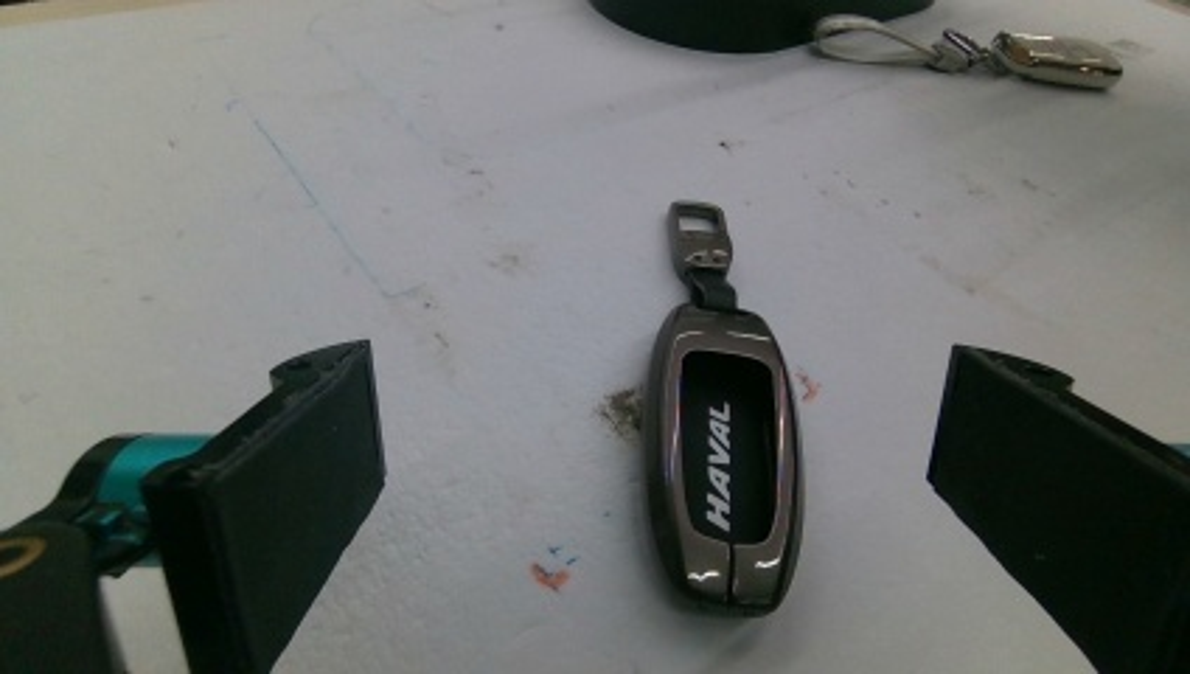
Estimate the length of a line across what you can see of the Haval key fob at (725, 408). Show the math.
Real size ≈ 4.0 cm
Edge pixels: (646, 408), (792, 408)
Apparent size = 792 − 646 = 146 px
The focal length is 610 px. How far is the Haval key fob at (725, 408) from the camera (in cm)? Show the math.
Distance from the camera = focal length × real size ÷ apparent size = 610 × 4.0 ÷ 146 = 16.7 cm
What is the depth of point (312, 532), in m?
0.074
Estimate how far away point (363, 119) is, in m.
0.271
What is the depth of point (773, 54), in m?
0.359
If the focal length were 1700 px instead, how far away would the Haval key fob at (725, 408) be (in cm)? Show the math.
Distance from the camera = focal length × real size ÷ apparent size = 1700 × 4.0 ÷ 146 = 46.6 cm
